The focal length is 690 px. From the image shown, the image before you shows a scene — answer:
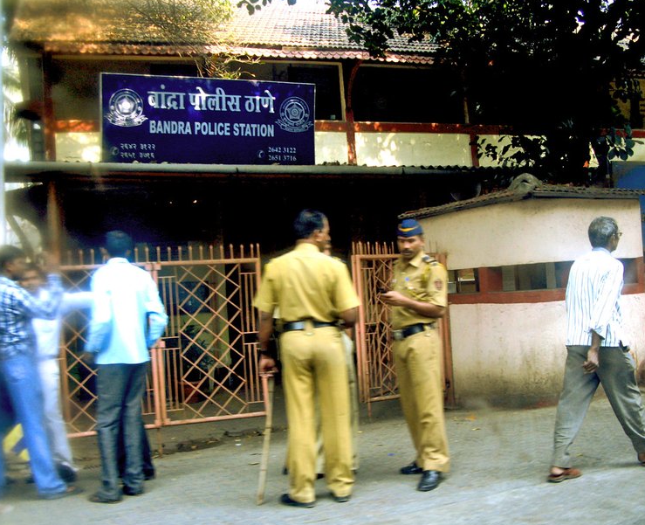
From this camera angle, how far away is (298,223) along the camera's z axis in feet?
14.3

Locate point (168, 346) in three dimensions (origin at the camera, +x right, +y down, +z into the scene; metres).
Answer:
(-2.14, 1.17, 9.59)

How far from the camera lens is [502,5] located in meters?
10.2

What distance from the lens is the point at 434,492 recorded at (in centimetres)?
436

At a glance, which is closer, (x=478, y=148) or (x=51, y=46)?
(x=51, y=46)

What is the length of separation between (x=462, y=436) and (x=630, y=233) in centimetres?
330

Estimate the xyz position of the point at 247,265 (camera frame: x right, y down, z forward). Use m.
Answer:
(-1.26, 0.06, 11.53)

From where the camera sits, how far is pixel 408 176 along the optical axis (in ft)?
36.8

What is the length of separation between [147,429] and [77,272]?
1744mm

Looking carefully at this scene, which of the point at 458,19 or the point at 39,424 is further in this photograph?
the point at 458,19

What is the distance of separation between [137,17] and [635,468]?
29.5ft

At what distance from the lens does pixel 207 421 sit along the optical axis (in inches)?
242

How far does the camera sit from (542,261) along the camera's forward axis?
6941 millimetres

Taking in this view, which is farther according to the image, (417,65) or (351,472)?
(417,65)

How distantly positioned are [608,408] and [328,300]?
3852 mm

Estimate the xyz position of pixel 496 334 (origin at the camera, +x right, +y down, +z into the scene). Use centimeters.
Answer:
(180, 74, 713)

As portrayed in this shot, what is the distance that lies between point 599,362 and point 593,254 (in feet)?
2.32

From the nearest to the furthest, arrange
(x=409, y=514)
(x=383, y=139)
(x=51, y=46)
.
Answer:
(x=409, y=514) → (x=51, y=46) → (x=383, y=139)

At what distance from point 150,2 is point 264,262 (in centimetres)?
458

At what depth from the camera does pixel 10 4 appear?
7578 millimetres

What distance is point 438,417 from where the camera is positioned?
450 centimetres

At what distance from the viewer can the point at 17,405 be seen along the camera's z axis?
441cm

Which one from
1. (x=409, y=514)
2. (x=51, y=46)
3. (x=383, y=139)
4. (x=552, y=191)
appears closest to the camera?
(x=409, y=514)
